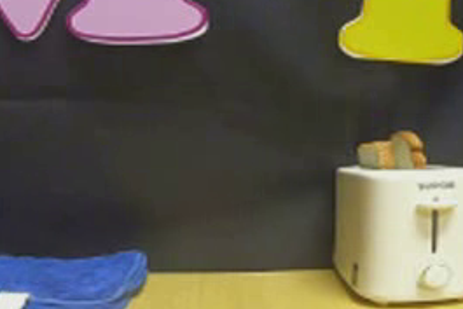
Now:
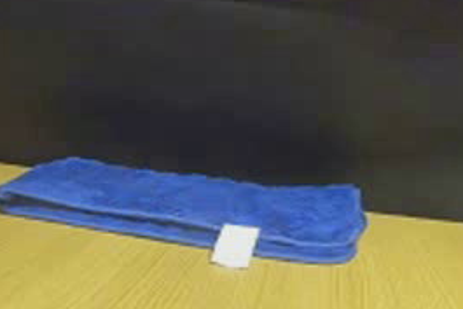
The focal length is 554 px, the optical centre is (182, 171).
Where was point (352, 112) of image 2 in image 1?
[117, 183]
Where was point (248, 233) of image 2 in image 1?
[19, 297]
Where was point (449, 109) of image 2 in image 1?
[208, 167]
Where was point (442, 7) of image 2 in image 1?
[182, 76]
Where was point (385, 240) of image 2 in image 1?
[160, 294]
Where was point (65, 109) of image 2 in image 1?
out of view
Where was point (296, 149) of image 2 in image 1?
[75, 222]
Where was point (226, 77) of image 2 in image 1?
[2, 165]
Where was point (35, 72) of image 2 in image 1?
out of view
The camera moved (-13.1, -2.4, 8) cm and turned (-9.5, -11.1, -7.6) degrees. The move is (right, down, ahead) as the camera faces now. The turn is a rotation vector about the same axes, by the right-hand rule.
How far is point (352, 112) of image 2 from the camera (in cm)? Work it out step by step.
Same point in image 1: (117, 183)
Lens distortion: too large to triangulate
Depth by eye ≈ 58.9 cm
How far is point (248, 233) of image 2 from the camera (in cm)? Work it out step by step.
Same point in image 1: (19, 297)
Lens distortion: too large to triangulate
Depth by eye ≈ 48.9 cm
